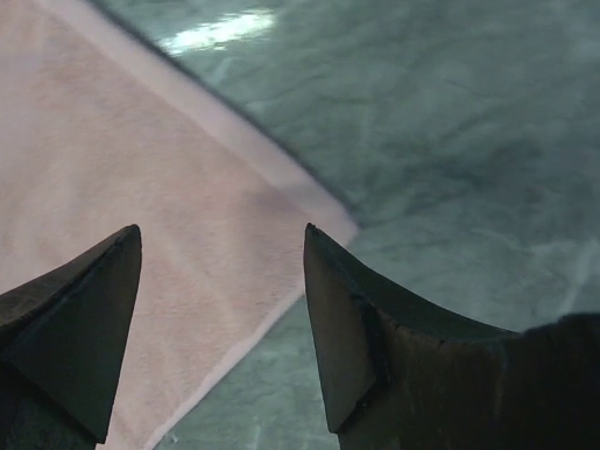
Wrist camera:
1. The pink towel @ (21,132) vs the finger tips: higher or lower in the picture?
Higher.
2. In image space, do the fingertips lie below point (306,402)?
No.
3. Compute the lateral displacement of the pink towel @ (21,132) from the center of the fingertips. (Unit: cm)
10.2 cm to the left.
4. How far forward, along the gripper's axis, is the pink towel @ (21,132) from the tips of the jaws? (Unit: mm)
82 mm.
